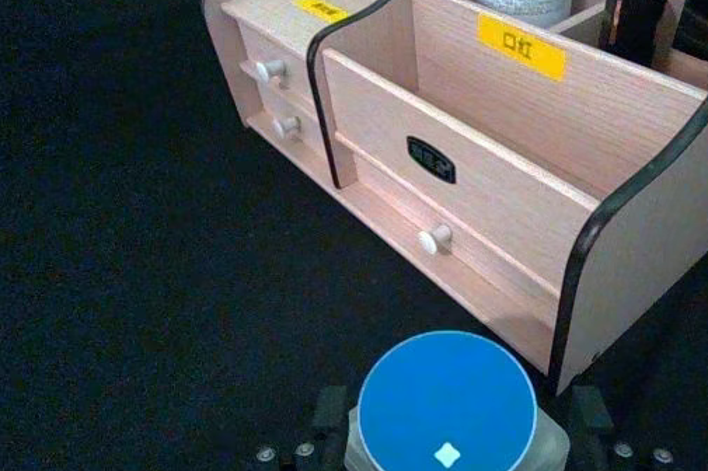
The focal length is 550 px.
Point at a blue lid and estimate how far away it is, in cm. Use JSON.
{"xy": [447, 403], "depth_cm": 16.4}
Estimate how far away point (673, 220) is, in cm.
20.5
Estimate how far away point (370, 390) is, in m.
0.168
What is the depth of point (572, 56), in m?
0.218
